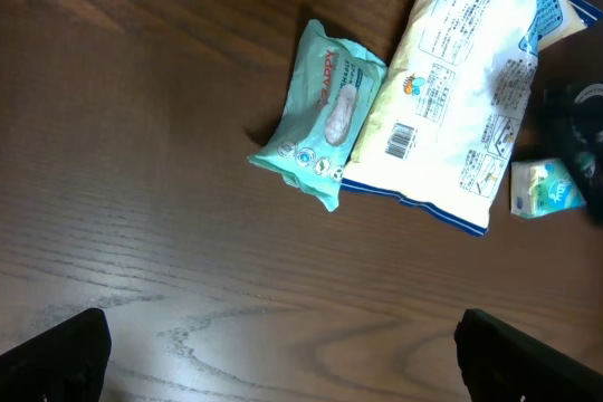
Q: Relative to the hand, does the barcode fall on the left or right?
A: My answer: right.
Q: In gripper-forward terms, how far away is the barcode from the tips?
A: The barcode is 19.2cm ahead.
